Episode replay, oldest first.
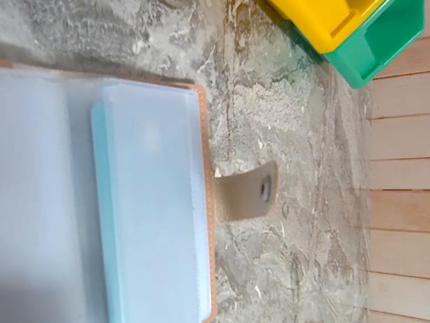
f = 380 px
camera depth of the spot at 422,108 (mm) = 711
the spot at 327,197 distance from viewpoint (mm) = 401
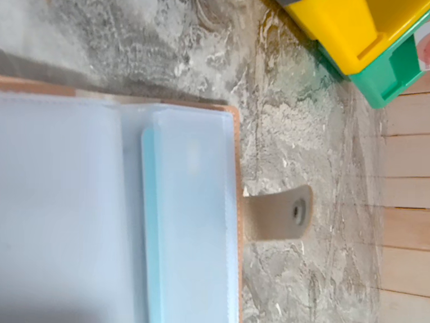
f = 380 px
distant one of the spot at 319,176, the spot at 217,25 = spot at 319,176
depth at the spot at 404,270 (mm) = 710
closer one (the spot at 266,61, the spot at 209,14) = spot at 209,14
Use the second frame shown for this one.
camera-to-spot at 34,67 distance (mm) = 92
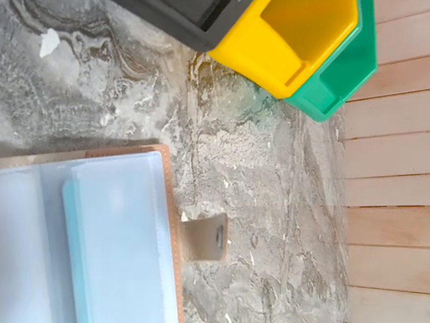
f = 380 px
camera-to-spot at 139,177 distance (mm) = 165
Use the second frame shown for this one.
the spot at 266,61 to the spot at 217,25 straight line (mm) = 58
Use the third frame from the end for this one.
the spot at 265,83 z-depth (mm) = 257
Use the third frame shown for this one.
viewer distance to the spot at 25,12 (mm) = 130
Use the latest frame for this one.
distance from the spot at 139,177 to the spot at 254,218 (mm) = 163
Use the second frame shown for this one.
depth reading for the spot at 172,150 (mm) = 123
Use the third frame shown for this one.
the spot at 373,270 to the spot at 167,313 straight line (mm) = 645
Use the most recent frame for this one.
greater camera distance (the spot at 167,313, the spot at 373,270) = spot at 373,270
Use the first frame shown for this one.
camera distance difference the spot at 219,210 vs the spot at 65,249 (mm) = 100
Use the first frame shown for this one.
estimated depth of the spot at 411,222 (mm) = 706
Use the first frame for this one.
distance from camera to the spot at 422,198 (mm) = 701
